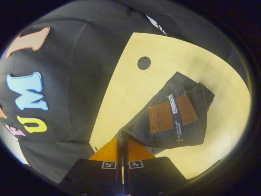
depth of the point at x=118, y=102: 0.410 meters
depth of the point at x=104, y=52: 0.416 meters
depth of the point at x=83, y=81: 0.463 meters
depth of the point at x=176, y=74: 0.225 meters
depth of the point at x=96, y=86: 0.548 meters
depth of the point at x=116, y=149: 0.091 meters
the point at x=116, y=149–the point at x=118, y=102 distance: 0.326 meters
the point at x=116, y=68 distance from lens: 0.410 meters
